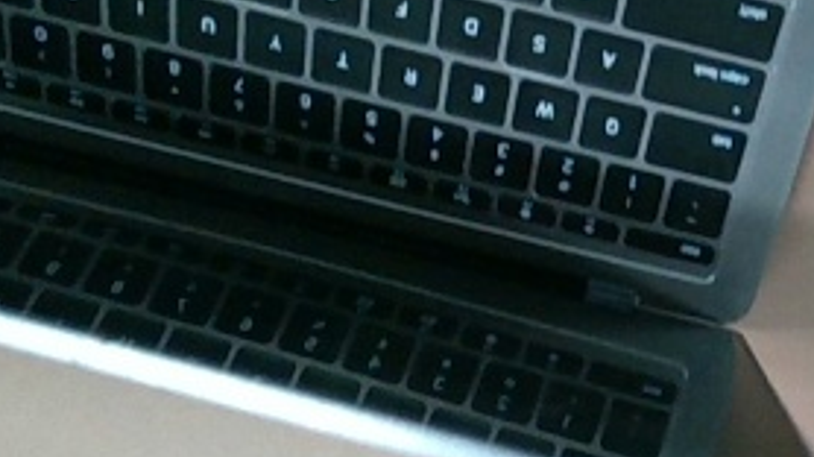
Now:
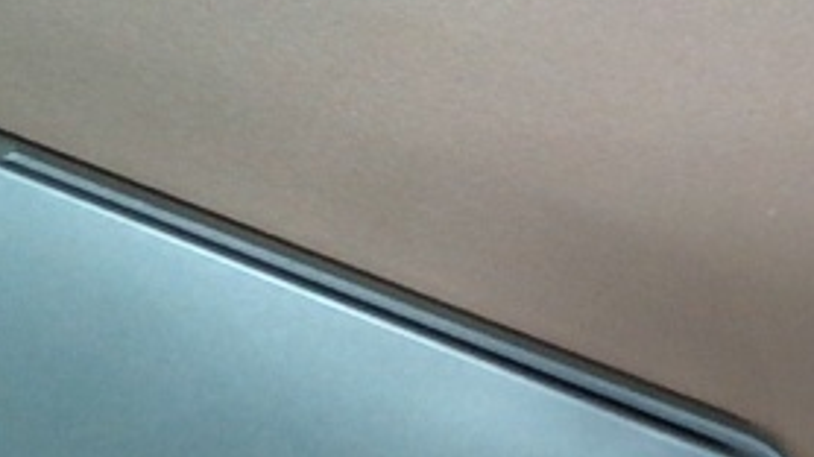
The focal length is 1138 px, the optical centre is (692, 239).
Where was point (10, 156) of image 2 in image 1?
out of view
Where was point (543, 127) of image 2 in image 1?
out of view
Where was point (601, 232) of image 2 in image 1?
out of view
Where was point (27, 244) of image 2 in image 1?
out of view
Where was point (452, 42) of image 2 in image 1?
out of view
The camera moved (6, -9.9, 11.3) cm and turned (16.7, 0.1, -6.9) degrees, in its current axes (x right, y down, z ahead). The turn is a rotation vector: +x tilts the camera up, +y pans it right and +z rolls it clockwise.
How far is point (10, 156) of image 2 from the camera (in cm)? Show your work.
In image 1: out of view, so can't triangulate
Estimated depth ≈ 16.7 cm
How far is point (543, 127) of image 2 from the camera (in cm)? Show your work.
In image 1: out of view, so can't triangulate
Estimated depth ≈ 16.2 cm
